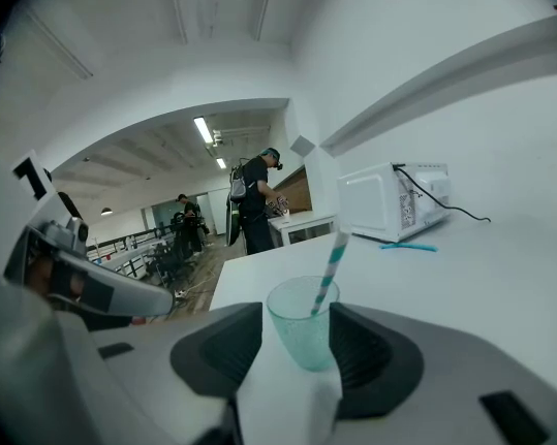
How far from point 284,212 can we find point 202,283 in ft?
5.511

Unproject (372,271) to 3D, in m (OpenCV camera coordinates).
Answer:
(0.218, 0.114, 0.318)

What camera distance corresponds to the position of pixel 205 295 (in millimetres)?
1806

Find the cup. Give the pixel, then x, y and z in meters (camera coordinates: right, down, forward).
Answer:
(305, 325), at (0.022, 0.091, 0.120)

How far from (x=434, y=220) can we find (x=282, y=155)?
9.727 feet

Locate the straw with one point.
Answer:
(329, 268)

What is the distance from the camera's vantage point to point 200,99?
1324 millimetres

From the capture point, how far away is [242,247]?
4071mm

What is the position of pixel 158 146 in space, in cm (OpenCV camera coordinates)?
(-331.9, -209.6, 355.2)

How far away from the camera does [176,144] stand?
149.26 inches

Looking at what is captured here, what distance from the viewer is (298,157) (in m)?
2.292

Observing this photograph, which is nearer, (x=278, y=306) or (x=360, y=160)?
(x=278, y=306)

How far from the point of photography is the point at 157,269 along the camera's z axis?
75.16 inches

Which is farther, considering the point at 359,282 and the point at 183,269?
the point at 183,269

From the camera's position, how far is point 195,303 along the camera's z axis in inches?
65.11

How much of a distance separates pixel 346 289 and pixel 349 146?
1.393 m

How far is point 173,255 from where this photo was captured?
2.165 meters

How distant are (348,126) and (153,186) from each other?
579.1 centimetres

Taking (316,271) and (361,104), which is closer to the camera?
(316,271)
